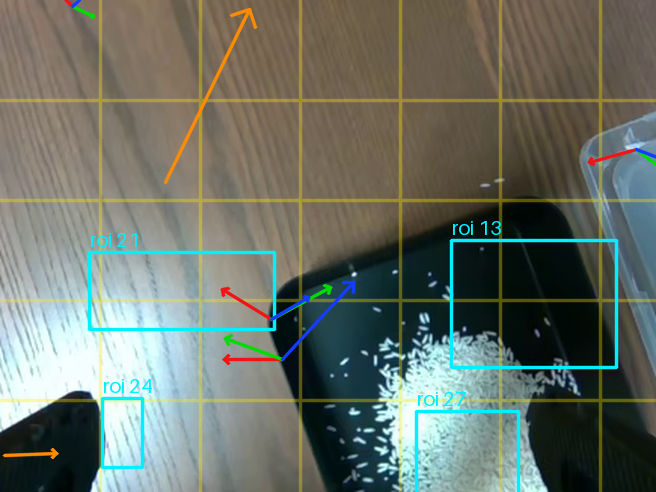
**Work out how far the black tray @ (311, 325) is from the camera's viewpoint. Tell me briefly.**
Looks like 31.3 cm.

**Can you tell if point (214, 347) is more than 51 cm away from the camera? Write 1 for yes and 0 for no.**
0

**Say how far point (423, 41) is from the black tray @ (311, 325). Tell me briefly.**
I get 20.6 cm.

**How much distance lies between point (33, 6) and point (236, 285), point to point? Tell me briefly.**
That's roughly 22.8 cm.

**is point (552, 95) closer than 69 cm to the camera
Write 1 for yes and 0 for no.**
1

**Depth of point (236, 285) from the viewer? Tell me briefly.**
That's 31.2 cm.

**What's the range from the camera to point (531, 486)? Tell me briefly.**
Approximately 31.7 cm.

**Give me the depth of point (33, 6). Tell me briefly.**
About 31.3 cm.

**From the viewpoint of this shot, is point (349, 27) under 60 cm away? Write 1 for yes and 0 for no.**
1

